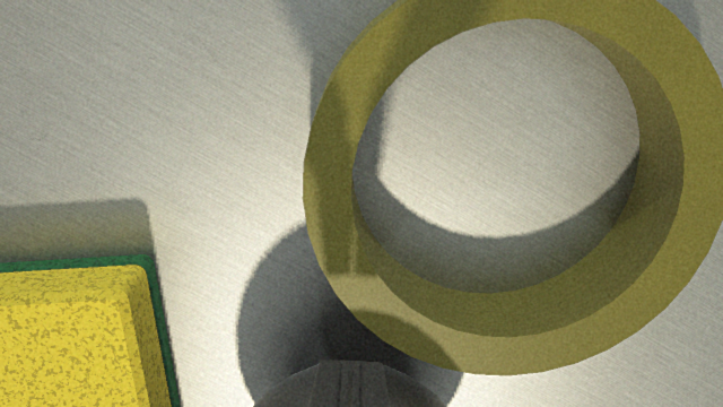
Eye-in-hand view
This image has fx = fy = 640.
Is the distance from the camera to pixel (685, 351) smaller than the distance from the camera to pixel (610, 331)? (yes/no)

no

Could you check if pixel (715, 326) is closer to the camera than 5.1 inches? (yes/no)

no

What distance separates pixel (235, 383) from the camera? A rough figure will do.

roughly 7 inches

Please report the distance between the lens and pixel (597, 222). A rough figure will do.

roughly 7 inches

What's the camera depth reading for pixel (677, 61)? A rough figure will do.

roughly 5 inches

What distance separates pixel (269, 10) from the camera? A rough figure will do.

roughly 6 inches

